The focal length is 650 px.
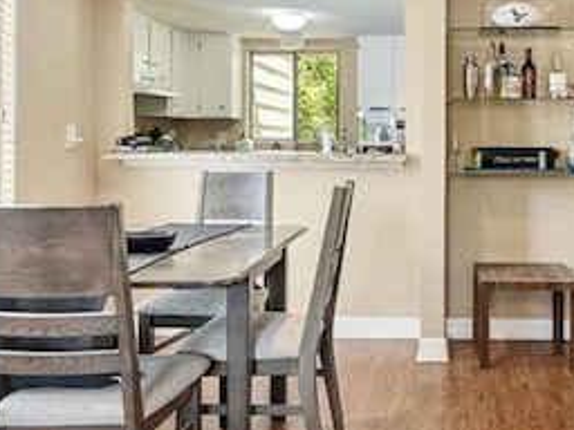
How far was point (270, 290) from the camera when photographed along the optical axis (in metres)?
2.97

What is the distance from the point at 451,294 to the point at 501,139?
97cm

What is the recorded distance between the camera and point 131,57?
422 cm

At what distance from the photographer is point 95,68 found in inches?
164

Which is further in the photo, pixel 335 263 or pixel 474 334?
pixel 474 334

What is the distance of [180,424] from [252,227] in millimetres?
994

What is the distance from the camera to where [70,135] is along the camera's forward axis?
395cm

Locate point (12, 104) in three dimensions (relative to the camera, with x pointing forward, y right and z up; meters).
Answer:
(3.53, -1.28, 0.56)

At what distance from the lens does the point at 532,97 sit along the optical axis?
3.43m

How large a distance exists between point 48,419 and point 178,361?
385 millimetres

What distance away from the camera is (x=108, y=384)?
6.33 feet

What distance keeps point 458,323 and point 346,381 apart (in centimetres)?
93

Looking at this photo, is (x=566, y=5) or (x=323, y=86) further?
(x=323, y=86)

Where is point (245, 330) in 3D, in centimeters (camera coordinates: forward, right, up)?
(216, -11, -35)

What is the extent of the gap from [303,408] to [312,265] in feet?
5.72

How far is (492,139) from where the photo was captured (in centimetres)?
366

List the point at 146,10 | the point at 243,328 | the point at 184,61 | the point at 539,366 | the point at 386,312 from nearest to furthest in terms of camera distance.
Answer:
the point at 243,328
the point at 539,366
the point at 386,312
the point at 146,10
the point at 184,61

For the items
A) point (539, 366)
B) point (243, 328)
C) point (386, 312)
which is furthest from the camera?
point (386, 312)

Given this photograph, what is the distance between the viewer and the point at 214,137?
6375 millimetres

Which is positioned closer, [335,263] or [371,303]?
[335,263]

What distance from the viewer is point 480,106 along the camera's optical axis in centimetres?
366

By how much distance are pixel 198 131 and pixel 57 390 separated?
4584 millimetres

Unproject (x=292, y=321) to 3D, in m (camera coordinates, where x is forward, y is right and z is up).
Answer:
(2.50, 0.04, -0.39)
